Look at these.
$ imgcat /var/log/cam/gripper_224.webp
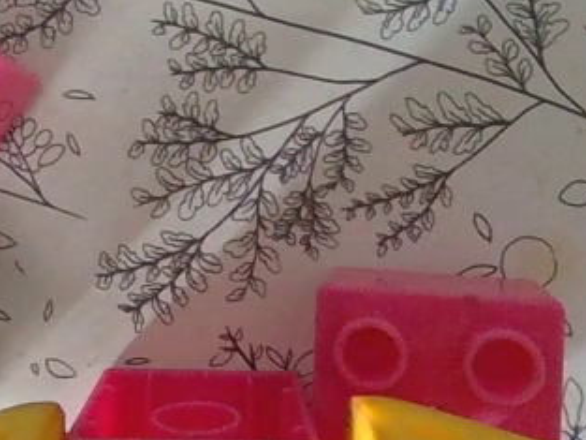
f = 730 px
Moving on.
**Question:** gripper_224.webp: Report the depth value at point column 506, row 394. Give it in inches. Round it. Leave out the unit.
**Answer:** 4

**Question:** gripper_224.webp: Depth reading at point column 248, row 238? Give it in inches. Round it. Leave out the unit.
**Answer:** 5

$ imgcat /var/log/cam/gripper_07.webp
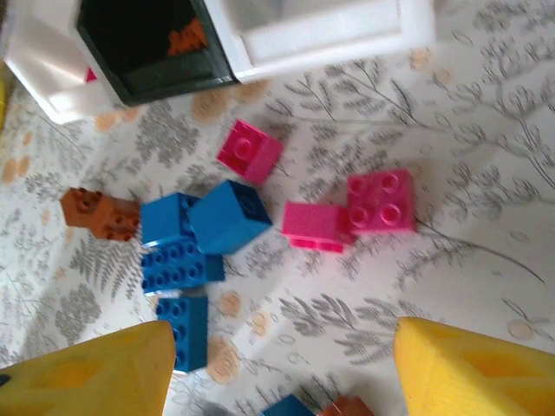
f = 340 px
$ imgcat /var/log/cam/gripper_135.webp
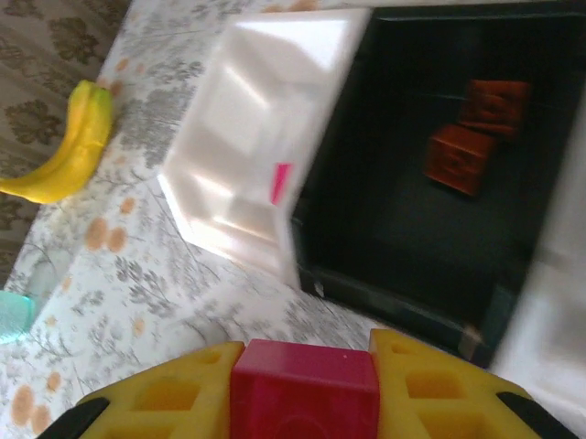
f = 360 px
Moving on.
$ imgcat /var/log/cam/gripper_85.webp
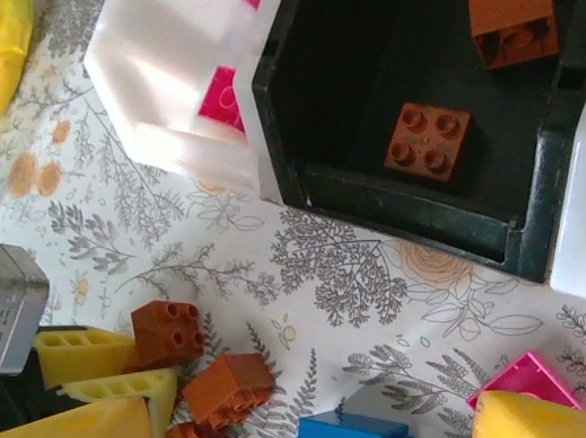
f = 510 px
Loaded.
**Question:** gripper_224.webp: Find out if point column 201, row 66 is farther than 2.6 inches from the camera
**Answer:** yes

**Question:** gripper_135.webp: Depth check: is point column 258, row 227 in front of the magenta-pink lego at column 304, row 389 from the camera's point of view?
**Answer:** no

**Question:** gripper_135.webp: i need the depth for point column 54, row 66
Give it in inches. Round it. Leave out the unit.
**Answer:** 21

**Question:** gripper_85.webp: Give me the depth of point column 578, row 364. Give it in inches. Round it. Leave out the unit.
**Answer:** 8

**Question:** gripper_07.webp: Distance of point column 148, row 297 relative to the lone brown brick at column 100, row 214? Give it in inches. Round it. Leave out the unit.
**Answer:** 3

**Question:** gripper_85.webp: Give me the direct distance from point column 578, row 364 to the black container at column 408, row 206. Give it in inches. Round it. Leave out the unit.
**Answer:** 4

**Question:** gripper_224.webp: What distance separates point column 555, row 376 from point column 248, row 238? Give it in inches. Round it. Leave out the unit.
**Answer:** 2

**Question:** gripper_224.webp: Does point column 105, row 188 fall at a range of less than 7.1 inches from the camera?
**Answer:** yes

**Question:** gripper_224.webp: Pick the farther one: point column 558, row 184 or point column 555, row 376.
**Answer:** point column 558, row 184

